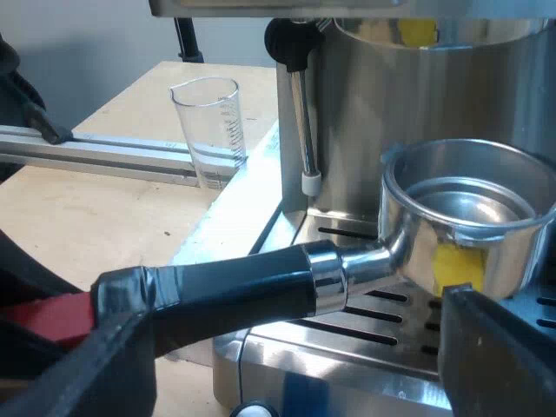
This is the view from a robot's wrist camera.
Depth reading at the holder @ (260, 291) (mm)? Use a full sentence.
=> The holder @ (260, 291) is at a depth of 174 millimetres.
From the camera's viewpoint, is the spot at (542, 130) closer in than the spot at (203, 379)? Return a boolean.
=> True
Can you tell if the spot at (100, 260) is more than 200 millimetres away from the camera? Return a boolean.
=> True
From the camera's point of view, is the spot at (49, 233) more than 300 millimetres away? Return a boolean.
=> True
